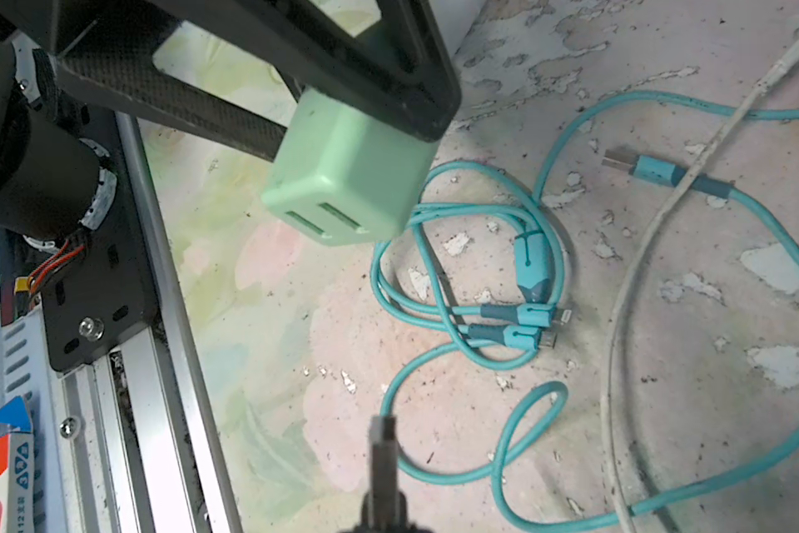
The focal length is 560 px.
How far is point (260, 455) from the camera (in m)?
0.27
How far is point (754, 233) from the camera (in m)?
0.22
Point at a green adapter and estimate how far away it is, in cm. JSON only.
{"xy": [350, 169], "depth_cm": 13.6}
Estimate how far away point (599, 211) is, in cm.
24.6
